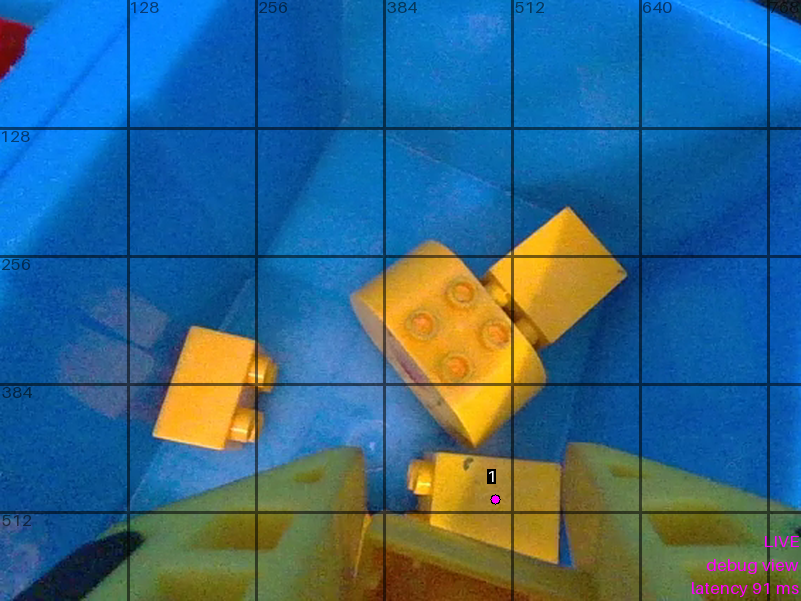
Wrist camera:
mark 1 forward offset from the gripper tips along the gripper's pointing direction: 4.5 centimeters.
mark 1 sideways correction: Right by 1.0 centimeters.
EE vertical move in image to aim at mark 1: Down.
